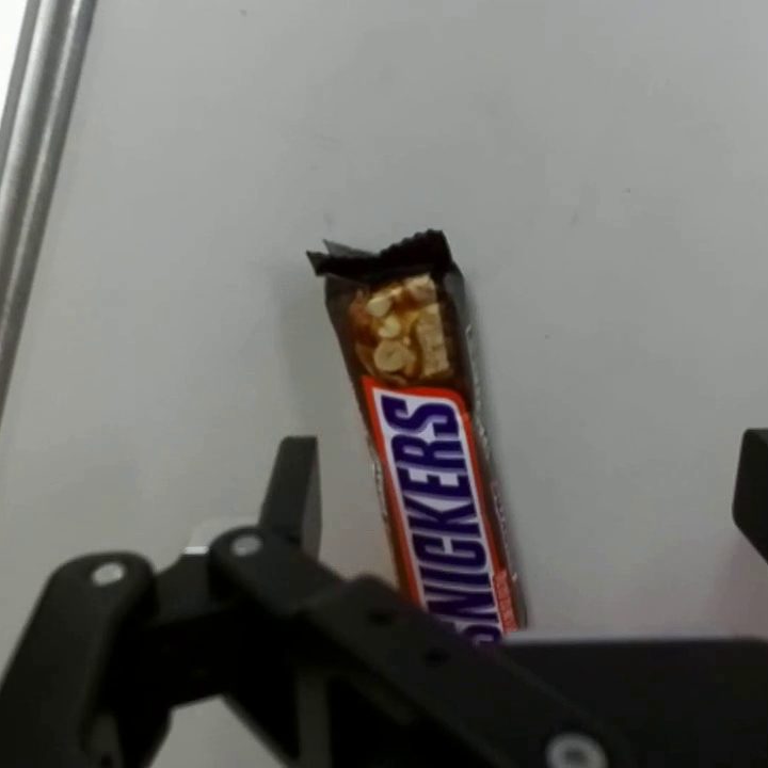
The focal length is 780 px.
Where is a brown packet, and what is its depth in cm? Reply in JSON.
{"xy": [396, 289], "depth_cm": 18.2}
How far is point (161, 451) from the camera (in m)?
0.21
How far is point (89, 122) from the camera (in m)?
0.19
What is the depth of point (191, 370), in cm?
20.9
